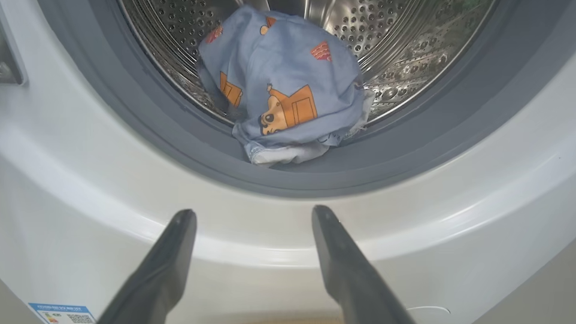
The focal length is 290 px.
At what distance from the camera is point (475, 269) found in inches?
12.32

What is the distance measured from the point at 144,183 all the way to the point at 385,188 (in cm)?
19.5

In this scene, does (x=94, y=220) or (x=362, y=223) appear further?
(x=362, y=223)

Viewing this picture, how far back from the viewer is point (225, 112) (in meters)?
0.282

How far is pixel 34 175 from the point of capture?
0.589ft

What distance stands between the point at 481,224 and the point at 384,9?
348 millimetres

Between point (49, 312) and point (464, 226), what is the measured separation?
43.2cm

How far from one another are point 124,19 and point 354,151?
199 millimetres

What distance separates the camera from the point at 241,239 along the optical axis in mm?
266

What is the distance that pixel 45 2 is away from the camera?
0.132 m

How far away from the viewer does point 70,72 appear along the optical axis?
0.515 feet

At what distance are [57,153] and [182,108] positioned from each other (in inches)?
3.62

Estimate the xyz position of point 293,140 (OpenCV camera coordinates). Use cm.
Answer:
(0.5, -1.8, 24.8)

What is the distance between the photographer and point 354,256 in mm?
82

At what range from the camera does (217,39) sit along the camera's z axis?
0.933 ft

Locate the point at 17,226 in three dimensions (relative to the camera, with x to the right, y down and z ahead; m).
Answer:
(-0.209, 0.050, 0.203)

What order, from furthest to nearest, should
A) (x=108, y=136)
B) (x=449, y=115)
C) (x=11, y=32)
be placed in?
(x=449, y=115) > (x=108, y=136) > (x=11, y=32)

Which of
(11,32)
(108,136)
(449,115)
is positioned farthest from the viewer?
(449,115)

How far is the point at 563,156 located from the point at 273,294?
0.277 meters

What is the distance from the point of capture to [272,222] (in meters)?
0.260

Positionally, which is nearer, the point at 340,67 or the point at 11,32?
the point at 11,32

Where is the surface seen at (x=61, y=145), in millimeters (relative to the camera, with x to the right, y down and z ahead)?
(-153, -11, 182)

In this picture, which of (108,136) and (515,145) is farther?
(515,145)
